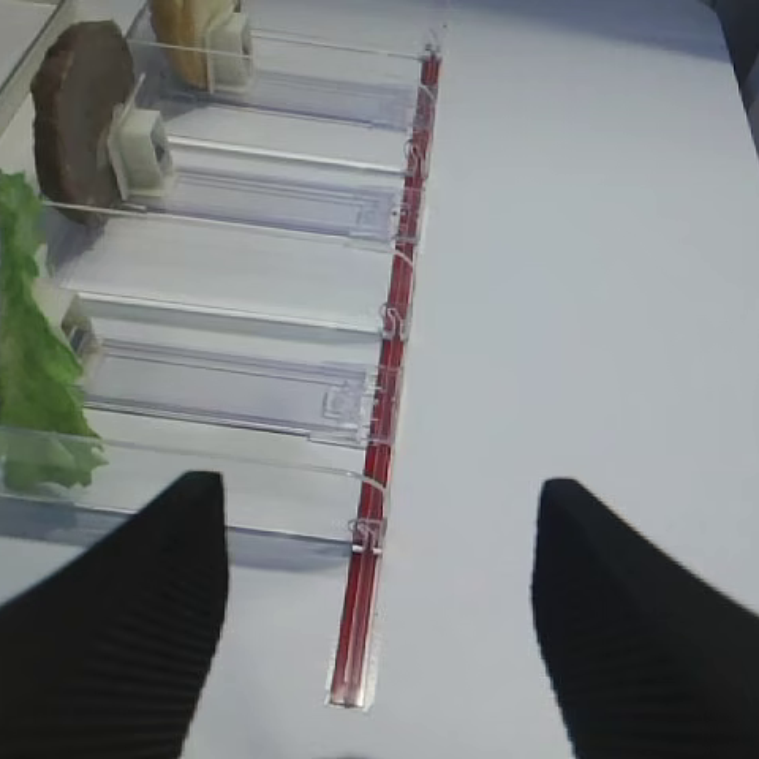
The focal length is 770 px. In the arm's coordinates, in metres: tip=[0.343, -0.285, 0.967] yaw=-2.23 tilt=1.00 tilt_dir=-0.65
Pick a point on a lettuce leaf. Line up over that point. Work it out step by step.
Lettuce leaf: at (33, 388)
Spot straight below the gripper: (390, 724)
Error right in the picture ≈ -0.120 m
Error up in the picture ≈ 0.093 m
Picture right, in the arm's axes = (cos(yaw), sin(yaw)) = (cos(-2.23), sin(-2.23)) = (-0.612, -0.790)
Picture up, in the arm's axes = (-sin(yaw), cos(yaw)) = (0.790, -0.612)
Move = error right * picture right + error up * picture up = -0.120 * (-0.612, -0.790) + 0.093 * (0.790, -0.612) = (0.147, 0.038) m
New position = tip + move = (0.343, -0.285) + (0.147, 0.038) = (0.490, -0.247) m
Distance to move = sqrt(0.147^2 + 0.038^2) = 0.152 m
Lined up already (within 0.02 m)? 0.152 >= 0.02, so no
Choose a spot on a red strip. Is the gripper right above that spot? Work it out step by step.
Red strip: at (361, 592)
Spot straight below the gripper: (390, 724)
Error right in the picture ≈ -0.011 m
Error up in the picture ≈ 0.045 m
Picture right, in the arm's axes = (cos(yaw), sin(yaw)) = (cos(-2.23), sin(-2.23)) = (-0.612, -0.790)
Picture up, in the arm's axes = (-sin(yaw), cos(yaw)) = (0.790, -0.612)
Move = error right * picture right + error up * picture up = -0.011 * (-0.612, -0.790) + 0.045 * (0.790, -0.612) = (0.042, -0.019) m
New position = tip + move = (0.343, -0.285) + (0.042, -0.019) = (0.385, -0.304) m
Distance to move = sqrt(0.042^2 + (-0.019)^2) = 0.046 m
Lined up (within 0.02 m)? 0.046 >= 0.02, so no
